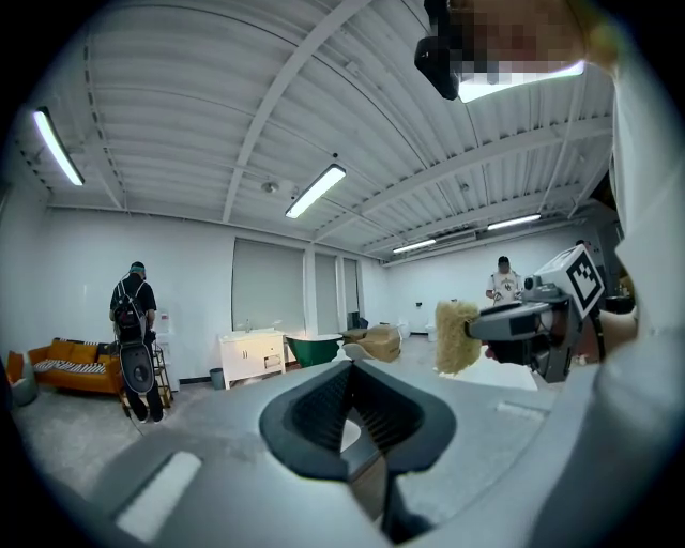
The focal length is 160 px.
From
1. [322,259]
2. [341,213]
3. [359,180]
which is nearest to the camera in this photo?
[359,180]

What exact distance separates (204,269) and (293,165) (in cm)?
214.7

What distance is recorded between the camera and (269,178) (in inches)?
59.83

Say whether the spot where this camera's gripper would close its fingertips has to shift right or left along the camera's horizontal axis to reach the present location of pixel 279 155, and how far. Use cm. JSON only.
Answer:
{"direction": "left", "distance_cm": 74.4}

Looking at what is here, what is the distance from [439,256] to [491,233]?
1.52 m

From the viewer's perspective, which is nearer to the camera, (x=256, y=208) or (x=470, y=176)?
(x=470, y=176)

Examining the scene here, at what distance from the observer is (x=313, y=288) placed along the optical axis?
11.713 feet

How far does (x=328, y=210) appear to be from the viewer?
2.65 m

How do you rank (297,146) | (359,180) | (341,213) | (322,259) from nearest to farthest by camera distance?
(297,146) → (359,180) → (341,213) → (322,259)

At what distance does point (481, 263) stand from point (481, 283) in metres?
0.49

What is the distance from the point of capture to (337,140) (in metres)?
1.34

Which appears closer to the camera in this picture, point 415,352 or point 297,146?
point 297,146

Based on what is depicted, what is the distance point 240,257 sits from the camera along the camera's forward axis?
266.8 cm

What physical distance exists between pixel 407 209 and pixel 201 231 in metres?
3.62

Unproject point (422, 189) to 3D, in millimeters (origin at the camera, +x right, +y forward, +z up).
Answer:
(1130, 2136, 1347)

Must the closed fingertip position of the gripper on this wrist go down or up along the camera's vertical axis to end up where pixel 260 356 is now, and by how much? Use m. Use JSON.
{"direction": "down", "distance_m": 1.155}

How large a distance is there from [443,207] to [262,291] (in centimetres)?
375.7

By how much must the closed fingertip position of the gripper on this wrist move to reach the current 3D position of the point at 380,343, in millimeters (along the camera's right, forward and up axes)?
(603, 2731, -1139)

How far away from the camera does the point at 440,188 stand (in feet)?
6.74

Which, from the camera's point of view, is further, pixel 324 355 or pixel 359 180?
pixel 324 355

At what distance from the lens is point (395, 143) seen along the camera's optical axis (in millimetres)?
1381

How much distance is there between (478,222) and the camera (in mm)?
2996

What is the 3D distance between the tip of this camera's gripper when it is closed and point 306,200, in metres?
2.11

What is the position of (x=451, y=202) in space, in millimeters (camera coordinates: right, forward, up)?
(1812, 2390, 1333)

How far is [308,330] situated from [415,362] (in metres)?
2.26

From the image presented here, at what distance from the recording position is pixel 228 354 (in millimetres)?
1845

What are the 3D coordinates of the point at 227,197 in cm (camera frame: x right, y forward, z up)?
(-160.9, 173.8, 109.4)
